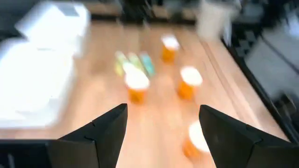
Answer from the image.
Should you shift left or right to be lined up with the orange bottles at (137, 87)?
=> Left.
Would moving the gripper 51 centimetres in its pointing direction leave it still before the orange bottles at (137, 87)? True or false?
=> False.
